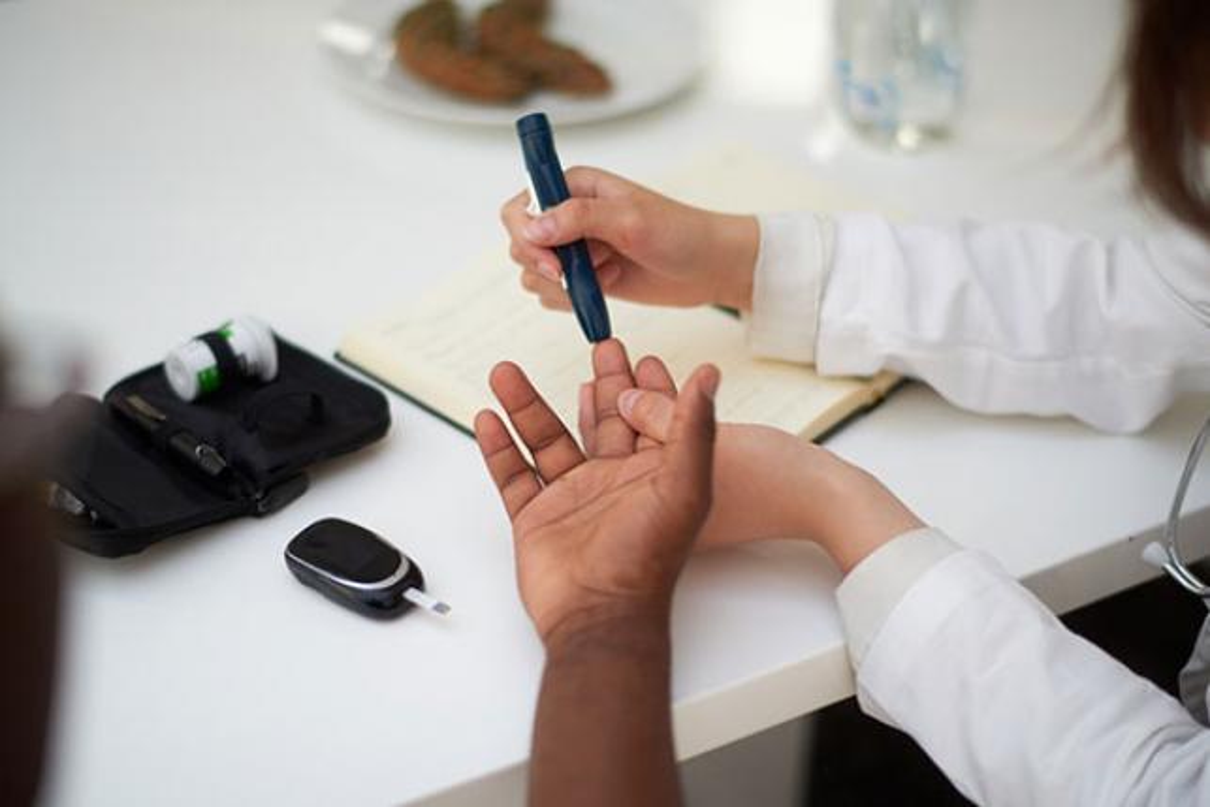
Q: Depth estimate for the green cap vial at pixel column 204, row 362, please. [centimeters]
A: ~103.3 cm
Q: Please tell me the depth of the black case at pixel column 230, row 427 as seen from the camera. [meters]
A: ~1.019 m
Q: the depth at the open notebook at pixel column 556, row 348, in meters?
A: ~1.095 m
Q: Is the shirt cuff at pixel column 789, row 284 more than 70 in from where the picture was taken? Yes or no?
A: no
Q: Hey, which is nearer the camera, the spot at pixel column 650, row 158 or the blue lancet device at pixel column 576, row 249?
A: the blue lancet device at pixel column 576, row 249
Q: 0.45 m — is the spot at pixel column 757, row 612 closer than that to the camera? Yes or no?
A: no
